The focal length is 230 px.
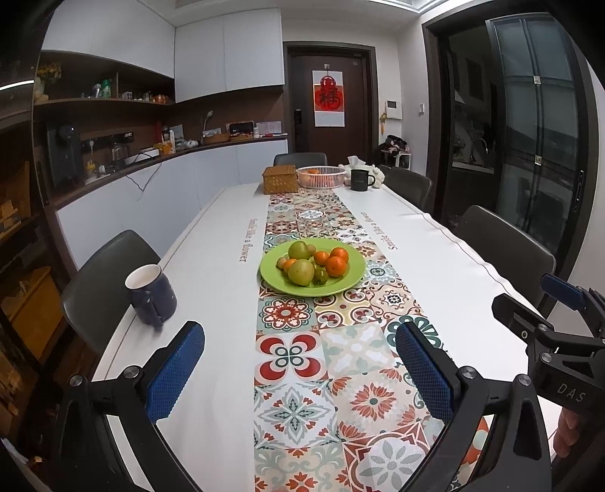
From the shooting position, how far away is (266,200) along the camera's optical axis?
97.2 cm

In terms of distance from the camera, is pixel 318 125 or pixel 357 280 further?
pixel 318 125

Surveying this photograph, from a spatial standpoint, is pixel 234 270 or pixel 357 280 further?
pixel 234 270

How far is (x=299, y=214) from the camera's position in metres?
0.793

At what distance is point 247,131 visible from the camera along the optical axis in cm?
197.1

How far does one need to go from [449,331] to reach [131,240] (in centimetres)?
77.2

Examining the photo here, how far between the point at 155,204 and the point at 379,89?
7.704 ft

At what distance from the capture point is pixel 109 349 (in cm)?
29.5

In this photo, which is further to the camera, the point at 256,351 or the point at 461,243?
the point at 461,243

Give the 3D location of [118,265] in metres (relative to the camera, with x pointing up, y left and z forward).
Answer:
(-0.019, 0.455, 0.452)

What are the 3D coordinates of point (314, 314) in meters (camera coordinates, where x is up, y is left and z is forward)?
(-0.096, -0.025, 0.385)

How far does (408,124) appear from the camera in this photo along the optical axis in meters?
1.940

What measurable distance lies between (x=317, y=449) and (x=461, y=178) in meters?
2.470

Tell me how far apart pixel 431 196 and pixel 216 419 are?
2.272m

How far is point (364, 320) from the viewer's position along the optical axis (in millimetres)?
363

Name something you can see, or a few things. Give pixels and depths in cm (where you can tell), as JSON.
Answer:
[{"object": "woven box", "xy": [281, 180], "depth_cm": 101.6}, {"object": "white wire basket", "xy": [321, 177]}, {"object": "green plate", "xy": [340, 286], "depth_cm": 41.9}, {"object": "dark blue mug", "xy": [151, 299], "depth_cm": 33.2}, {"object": "black mug", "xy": [360, 179], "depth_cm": 101.5}]

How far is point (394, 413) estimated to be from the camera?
0.219m

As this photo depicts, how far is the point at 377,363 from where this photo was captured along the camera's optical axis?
29.1 cm
